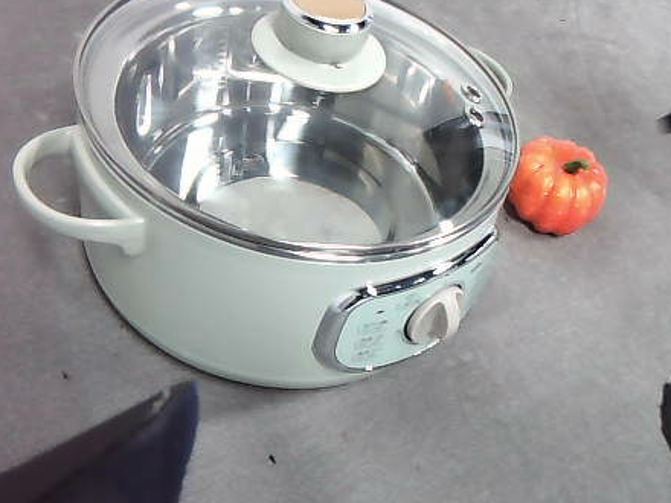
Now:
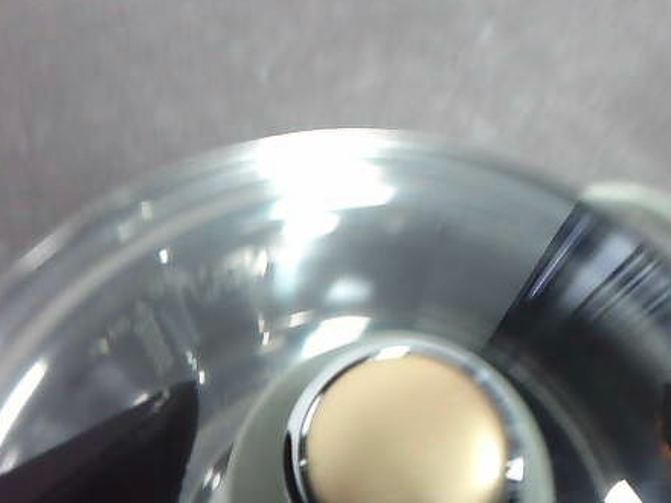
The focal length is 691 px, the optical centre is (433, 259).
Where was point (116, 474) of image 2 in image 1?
on the gripper
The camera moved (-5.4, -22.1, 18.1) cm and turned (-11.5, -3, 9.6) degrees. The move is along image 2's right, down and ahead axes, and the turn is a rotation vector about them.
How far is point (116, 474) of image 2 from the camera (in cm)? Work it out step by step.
In image 1: it moves with the camera, so can't triangulate
Depth ≈ 10.1 cm
